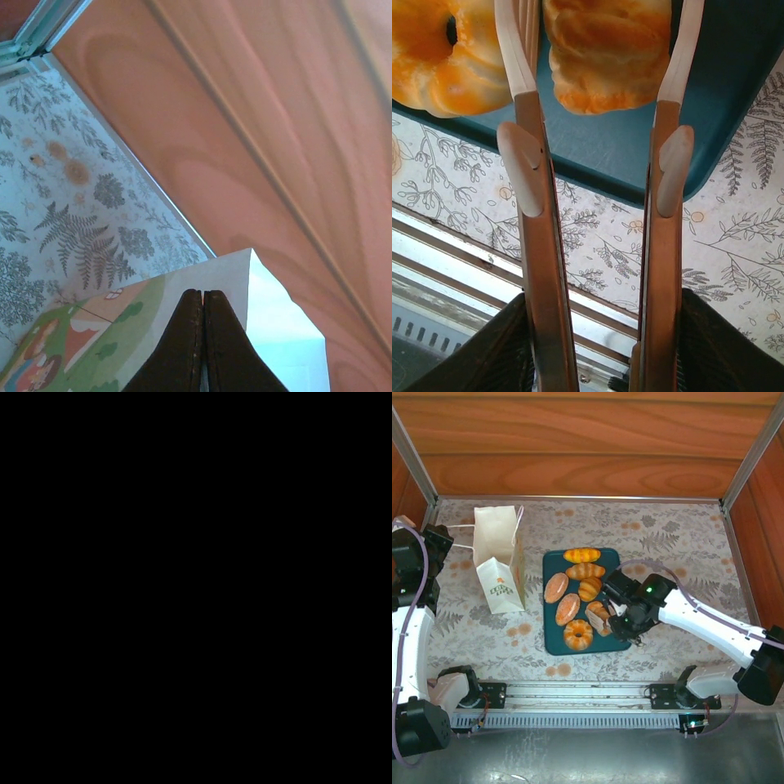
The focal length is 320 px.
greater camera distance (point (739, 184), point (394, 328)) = point (394, 328)
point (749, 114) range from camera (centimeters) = 19
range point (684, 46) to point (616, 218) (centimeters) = 14
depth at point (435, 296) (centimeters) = 26
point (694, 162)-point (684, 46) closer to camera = point (684, 46)
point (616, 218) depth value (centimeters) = 22
